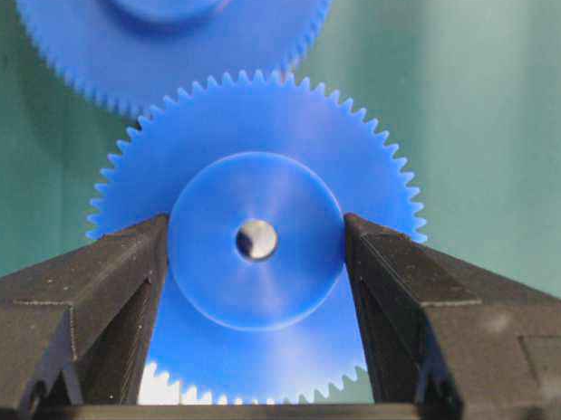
the spot at 386,380-the spot at 368,225 closer to camera ... The spot at 386,380.
sensor-to-spot at 227,87 distance ... 172 mm.
the spot at 41,222 depth estimate ... 262 mm.
